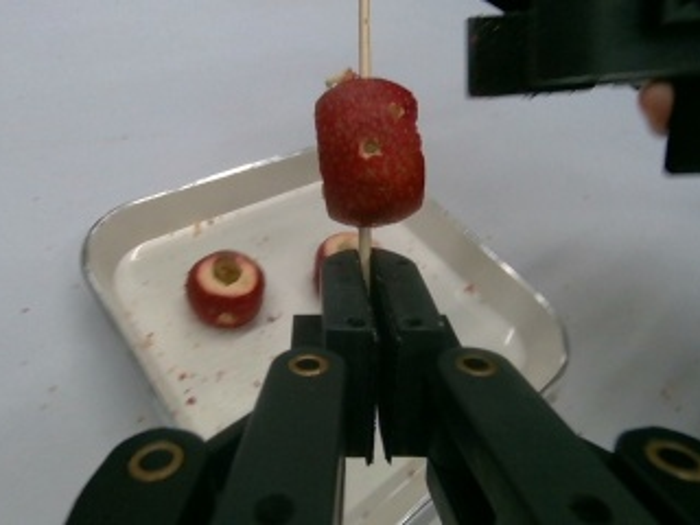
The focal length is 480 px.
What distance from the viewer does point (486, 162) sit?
304 mm

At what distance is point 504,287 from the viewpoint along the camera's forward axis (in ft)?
0.697

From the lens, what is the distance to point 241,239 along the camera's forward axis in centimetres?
20.7

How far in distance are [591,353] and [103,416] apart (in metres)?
0.199

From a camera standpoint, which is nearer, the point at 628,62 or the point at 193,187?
the point at 628,62

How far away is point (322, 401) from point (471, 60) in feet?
0.416

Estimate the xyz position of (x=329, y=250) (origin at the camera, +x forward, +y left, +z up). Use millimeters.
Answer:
(187, 9, 5)

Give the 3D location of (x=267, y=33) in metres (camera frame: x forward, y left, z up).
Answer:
(0.352, 0.062, 0.172)

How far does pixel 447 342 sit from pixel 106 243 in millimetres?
149

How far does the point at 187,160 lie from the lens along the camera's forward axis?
0.237 metres

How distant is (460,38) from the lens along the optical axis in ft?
1.412

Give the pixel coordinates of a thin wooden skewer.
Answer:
(362, 33)

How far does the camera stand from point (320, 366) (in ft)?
0.220

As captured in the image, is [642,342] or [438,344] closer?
[438,344]

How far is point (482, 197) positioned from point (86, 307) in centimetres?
21.0

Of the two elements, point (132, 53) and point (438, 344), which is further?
point (132, 53)

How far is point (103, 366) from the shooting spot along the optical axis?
0.516 ft

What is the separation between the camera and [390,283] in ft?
0.276
